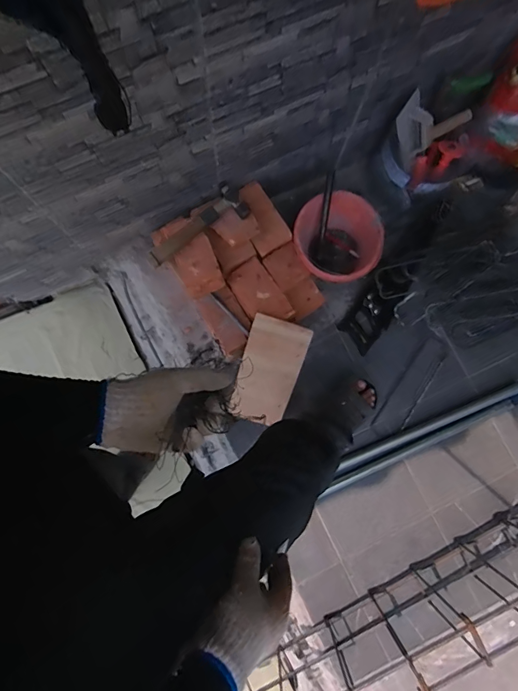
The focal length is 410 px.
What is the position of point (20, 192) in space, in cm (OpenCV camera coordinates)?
(-47.2, -30.4, 81.3)

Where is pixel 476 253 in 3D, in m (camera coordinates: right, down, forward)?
(0.673, -0.285, 1.269)

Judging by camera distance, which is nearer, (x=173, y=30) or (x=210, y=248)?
(x=173, y=30)

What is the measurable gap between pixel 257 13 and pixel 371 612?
56.94 inches

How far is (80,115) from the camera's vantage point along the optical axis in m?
0.704

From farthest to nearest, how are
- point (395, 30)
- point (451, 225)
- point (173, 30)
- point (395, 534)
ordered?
point (451, 225), point (395, 534), point (395, 30), point (173, 30)

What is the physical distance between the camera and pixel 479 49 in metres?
1.095

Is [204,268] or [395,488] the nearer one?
[204,268]

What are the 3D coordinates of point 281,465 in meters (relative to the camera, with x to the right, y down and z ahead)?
(0.039, 0.211, 0.717)

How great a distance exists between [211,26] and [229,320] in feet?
2.206

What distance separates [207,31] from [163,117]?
0.179 m

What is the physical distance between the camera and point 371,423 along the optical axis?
4.125 ft

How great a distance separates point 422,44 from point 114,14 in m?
0.740

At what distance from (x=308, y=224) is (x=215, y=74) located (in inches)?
19.88

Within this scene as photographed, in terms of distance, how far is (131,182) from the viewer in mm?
946

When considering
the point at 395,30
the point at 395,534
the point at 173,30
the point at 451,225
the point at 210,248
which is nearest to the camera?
the point at 173,30

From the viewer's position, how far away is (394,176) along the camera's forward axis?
1201 mm

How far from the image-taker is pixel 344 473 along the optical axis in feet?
4.048

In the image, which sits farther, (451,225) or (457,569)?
(451,225)

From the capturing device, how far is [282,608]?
478 mm

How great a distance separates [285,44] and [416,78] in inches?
20.18

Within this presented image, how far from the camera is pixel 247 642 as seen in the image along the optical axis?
0.421 meters

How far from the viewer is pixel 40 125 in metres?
0.685
